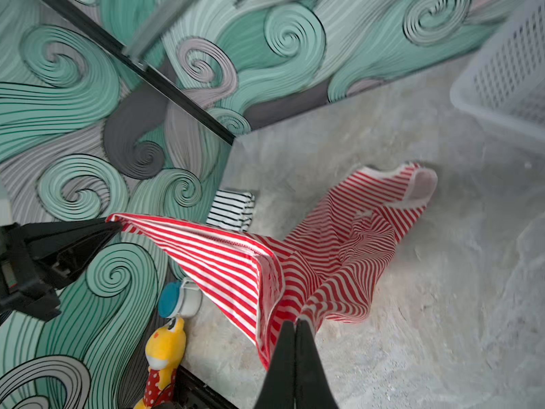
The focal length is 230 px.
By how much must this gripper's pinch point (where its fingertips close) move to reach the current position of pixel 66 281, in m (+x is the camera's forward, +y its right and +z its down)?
(0.194, -0.243, 0.033)

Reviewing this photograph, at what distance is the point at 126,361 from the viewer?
0.679 metres

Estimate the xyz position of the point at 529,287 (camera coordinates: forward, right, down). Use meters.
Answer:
(0.263, 0.326, 0.099)

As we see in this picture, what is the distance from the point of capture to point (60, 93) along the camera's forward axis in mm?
611

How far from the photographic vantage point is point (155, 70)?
74.3 centimetres

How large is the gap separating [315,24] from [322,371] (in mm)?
610

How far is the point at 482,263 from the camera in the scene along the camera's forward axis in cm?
30.1

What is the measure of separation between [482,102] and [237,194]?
58.7cm

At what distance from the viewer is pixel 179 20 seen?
22.80 inches

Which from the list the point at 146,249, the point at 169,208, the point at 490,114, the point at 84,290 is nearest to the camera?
the point at 490,114

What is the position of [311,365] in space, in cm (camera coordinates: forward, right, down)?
(6.7, 1.2, 4.4)

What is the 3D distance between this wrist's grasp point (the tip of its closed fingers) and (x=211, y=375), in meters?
0.581

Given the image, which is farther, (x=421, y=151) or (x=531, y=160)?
(x=421, y=151)

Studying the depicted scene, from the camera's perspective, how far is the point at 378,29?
470mm

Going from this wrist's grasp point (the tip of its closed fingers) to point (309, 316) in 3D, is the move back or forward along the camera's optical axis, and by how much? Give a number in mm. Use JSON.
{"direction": "forward", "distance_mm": 29}

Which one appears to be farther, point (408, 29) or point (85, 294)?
point (85, 294)

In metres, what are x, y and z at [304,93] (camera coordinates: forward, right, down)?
(0.670, 0.099, -0.305)

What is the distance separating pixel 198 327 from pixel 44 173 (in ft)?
1.662

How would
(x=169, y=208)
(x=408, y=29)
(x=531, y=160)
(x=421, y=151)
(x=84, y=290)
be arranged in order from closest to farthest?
1. (x=531, y=160)
2. (x=421, y=151)
3. (x=408, y=29)
4. (x=84, y=290)
5. (x=169, y=208)

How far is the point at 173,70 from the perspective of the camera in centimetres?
72.6

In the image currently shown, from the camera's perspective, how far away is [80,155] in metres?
0.634

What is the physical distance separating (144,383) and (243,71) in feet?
2.911

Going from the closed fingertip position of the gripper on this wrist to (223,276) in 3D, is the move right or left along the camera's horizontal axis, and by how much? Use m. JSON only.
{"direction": "left", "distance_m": 0.043}

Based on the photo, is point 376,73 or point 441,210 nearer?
point 441,210

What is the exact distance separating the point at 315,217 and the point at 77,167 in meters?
0.613

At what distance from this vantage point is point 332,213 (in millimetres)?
456

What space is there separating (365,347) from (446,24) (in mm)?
592
